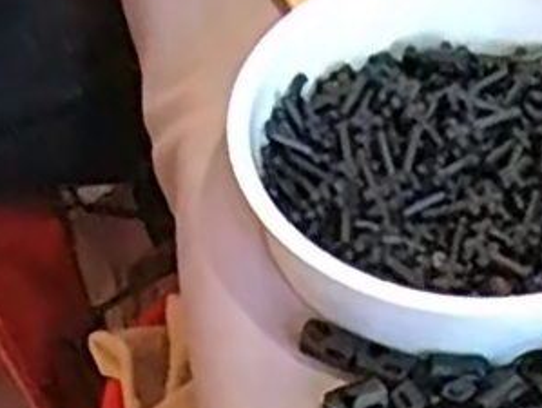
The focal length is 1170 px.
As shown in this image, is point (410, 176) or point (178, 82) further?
point (178, 82)

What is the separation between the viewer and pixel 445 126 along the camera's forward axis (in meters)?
0.425

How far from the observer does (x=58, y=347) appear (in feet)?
2.514

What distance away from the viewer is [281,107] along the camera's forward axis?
0.433m

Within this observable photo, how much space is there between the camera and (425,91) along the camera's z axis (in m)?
0.437

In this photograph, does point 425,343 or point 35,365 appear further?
point 35,365

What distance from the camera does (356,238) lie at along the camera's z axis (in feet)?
1.306

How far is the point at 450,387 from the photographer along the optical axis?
1.202 ft

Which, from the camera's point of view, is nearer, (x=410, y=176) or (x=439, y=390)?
(x=439, y=390)

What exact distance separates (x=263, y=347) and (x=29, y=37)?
0.389 m

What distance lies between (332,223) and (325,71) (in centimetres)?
7.5

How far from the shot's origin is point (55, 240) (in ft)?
2.452

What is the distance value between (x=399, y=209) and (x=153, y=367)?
9.76 inches

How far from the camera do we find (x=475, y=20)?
0.459 m

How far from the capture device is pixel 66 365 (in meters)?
0.769

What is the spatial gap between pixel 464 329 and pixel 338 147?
0.314ft

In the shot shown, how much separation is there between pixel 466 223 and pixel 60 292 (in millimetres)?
411

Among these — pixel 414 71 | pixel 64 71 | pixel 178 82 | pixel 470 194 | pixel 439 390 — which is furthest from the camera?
pixel 64 71

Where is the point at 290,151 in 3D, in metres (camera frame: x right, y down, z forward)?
(0.007, -0.019, 0.426)

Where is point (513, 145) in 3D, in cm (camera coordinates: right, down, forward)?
(8.8, -2.1, 41.9)

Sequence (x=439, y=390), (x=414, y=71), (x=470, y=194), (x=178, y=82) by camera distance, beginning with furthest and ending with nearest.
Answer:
(x=178, y=82)
(x=414, y=71)
(x=470, y=194)
(x=439, y=390)

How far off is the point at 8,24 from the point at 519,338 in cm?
44.6

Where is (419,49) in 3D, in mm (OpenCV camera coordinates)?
(58, -60, 459)
